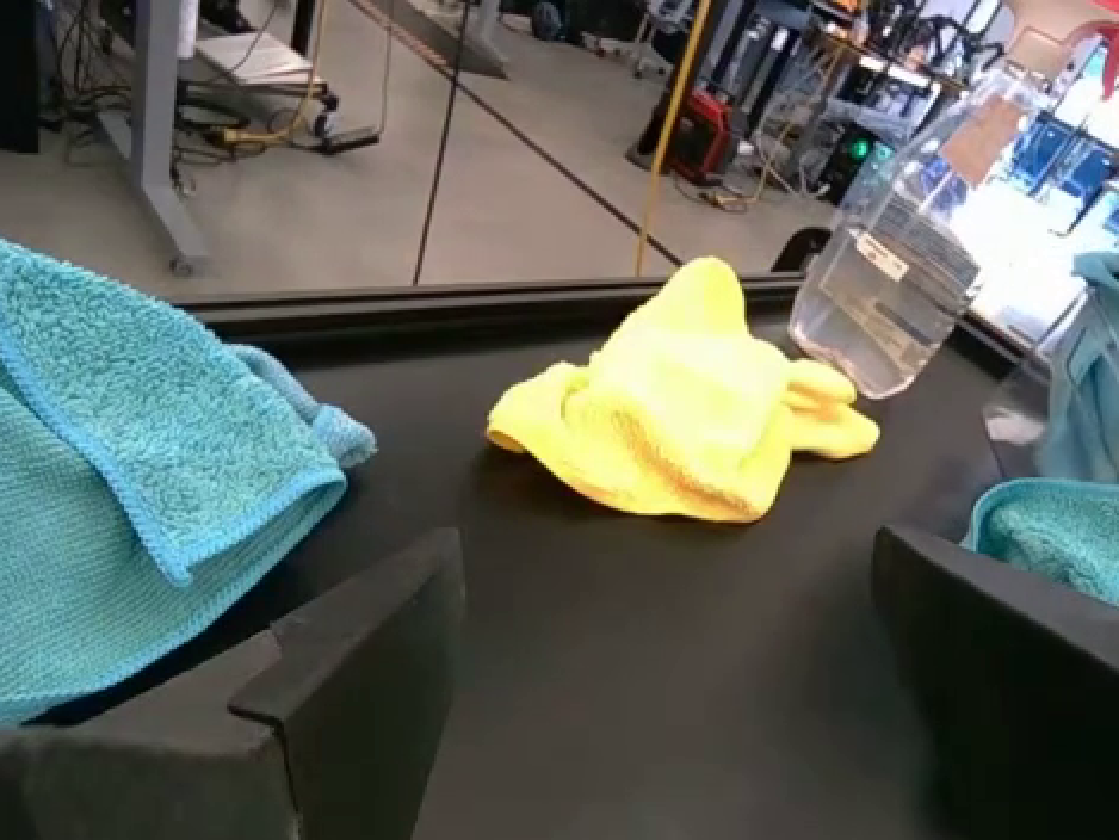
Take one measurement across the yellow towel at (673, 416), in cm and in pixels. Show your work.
True span ~ 10.9 cm
Edges: (614, 332), (747, 521)
Span in pixels = sqrt((747 - 614)**2 + (521 - 332)**2) = 231 px
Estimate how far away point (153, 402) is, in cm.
22.1
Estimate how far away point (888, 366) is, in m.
0.529
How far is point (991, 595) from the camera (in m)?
0.079
